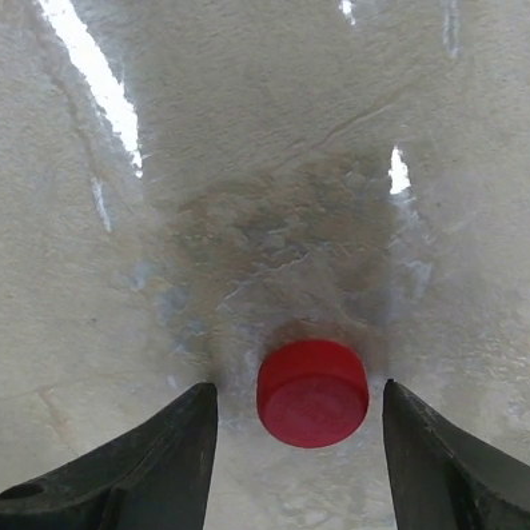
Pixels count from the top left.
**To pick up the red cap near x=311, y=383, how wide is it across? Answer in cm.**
3 centimeters

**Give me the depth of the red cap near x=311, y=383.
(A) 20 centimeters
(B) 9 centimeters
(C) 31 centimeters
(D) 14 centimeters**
D

